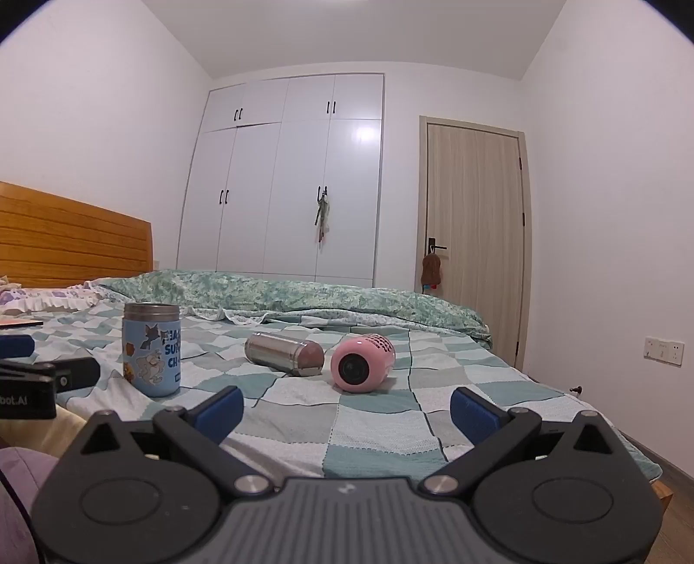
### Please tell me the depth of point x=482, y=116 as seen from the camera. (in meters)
2.202

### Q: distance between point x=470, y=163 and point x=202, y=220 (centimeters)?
227.6

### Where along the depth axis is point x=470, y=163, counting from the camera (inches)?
88.1

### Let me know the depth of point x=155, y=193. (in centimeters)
212.7

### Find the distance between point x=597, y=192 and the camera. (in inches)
52.0

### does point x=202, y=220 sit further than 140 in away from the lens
No

